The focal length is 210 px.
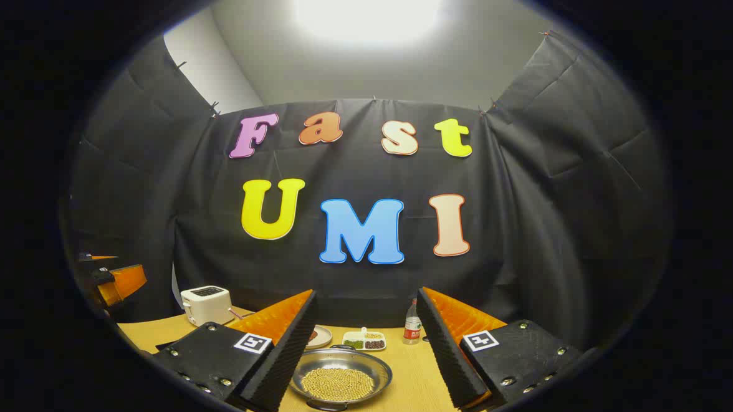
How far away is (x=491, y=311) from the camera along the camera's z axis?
2.189 ft

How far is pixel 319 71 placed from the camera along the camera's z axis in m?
1.979

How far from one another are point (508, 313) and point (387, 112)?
1.353m

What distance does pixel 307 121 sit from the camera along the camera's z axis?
3.280 feet

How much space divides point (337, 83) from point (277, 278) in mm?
2670

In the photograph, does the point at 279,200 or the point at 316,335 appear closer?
the point at 316,335

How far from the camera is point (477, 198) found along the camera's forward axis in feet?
2.768

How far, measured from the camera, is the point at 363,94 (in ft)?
8.024

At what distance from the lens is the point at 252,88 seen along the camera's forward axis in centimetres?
209.7

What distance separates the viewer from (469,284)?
0.734 metres

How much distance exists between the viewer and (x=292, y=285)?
0.763m

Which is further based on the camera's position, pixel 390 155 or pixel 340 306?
pixel 390 155

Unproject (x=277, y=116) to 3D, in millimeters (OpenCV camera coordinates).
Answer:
(-530, -605, 1001)

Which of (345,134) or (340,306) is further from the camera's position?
(345,134)

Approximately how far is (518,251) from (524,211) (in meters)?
0.200

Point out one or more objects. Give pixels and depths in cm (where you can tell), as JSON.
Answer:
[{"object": "pot", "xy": [341, 378]}, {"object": "tray", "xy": [368, 340], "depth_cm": 58.8}]

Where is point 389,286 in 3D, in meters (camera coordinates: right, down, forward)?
(0.094, 0.374, 0.759)

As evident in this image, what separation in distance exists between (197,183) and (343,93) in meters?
2.397
